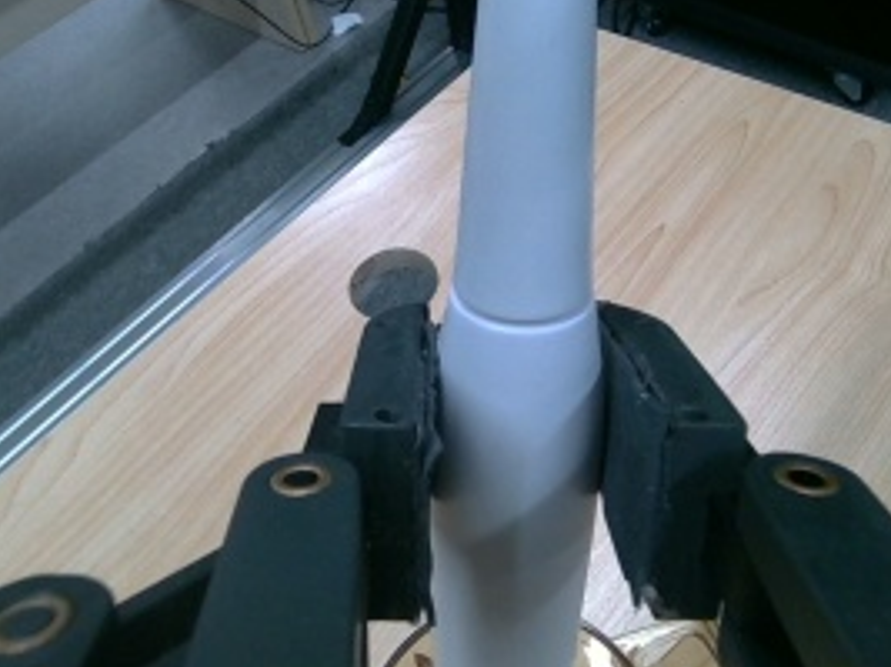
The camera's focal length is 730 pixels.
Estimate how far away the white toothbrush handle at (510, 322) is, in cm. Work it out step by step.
Physical span ≈ 1.9 cm
Edge pixels: (446, 320), (599, 326)
Span in pixels = √((599 − 446)² + (326 − 320)²) = 153 px
Distance from the camera = focal length × physical span / span in pixels = 730 × 1.9 / 153 = 9.1 cm
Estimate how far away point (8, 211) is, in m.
1.399
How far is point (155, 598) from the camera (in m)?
0.067
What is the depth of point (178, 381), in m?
0.379
